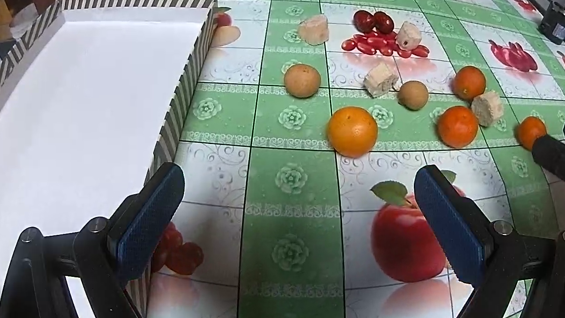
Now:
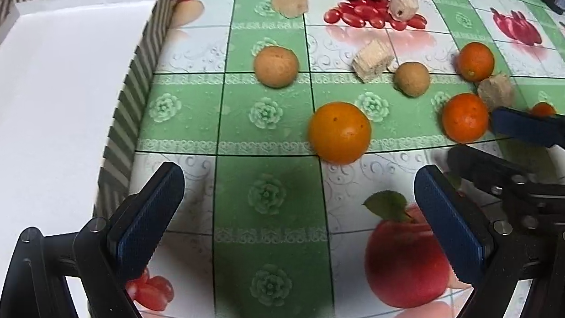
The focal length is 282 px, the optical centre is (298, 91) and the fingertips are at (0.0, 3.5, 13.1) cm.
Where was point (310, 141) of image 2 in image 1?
[328, 139]
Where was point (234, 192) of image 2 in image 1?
[264, 175]
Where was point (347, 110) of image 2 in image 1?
[359, 111]
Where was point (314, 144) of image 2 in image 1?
[331, 140]
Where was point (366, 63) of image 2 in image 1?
[375, 80]
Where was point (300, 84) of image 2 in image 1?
[321, 97]
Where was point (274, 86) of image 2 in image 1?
[300, 96]
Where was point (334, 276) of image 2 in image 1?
[344, 247]
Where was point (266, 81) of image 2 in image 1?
[293, 92]
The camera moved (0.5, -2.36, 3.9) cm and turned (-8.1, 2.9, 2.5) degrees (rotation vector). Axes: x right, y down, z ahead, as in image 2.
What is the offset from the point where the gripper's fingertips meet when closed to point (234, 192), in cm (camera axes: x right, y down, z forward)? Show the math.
In image 1: (264, 175)
Lens distortion: small
Corrected for the turn = (264, 175) rotated by (8.1, -2.9, -2.5) degrees = (253, 135)
Disparity in y = 135 - 192 = -57 px
Pixels from centre = 135 - 91 = 44 px
Depth = (focal length * move down - pixels from centre * move ahead) / disparity = (282 * (-2.36) - 44 * 3.9) / (-57) = (-665.52 - 171.6) / (-57) = -837.12 / (-57) = 14.7 cm
Right of the camera ~ -3.6 cm
Down from the camera ~ 5.6 cm
From the fingertips = (right, down, depth) - fingertips = (-3.6, 5.6, 14.7) - (0.0, 3.5, 13.1) = (-3.6, 2.1, 1.6) cm
If I closed now, would that point be between the fingertips? no
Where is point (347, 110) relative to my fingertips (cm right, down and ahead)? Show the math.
In image 1: (359, 111)
Lens distortion: small
Corrected for the turn = (359, 111) rotated by (8.1, -2.9, -2.5) degrees = (344, 69)
Disparity in y = 69 - 110 = -41 px
Pixels from centre = 69 - 91 = -22 px
Depth = (focal length * move down - pixels from centre * move ahead) / disparity = (282 * (-2.36) - (-22) * 3.9) / (-41) = (-665.52 - (-85.8)) / (-41) = -579.72 / (-41) = 14.1 cm
Right of the camera = (x - centre x) * depth / focal length = (347 - 298) * 14.1 / 282 = 2.4 cm
Down from the camera = (y - centre y) * depth / focal length = (110 - 91) * 14.1 / 282 = 0.9 cm
From the fingertips = (right, down, depth) - fingertips = (2.4, 0.9, 14.1) - (0.0, 3.5, 13.1) = (2.4, -2.6, 1.0) cm
If I closed now, would that point be between the fingertips? no
